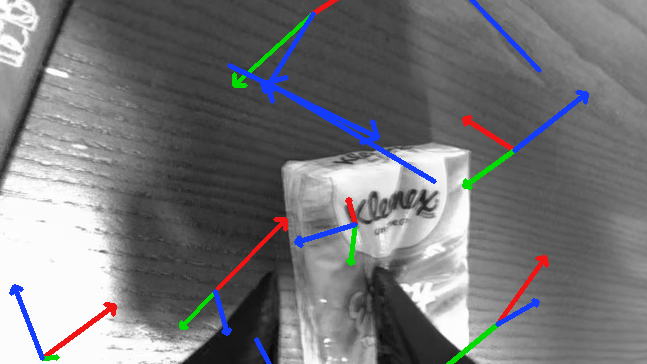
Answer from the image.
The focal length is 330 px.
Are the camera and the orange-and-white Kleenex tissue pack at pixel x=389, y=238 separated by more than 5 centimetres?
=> Yep.
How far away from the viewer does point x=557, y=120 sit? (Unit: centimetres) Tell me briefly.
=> Maybe 14.3 centimetres.
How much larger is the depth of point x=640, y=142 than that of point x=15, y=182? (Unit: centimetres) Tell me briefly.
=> Something like 9.3 centimetres.
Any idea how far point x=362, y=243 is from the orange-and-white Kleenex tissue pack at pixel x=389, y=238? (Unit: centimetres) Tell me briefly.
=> About 0.8 centimetres apart.
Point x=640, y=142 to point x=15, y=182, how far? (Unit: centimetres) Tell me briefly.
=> approx 25.5 centimetres
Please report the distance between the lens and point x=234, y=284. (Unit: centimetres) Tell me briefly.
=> 9.8 centimetres, roughly.
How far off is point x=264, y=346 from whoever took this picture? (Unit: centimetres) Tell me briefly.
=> Approximately 7.5 centimetres.
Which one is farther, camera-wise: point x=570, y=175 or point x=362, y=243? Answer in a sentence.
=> I think point x=570, y=175.
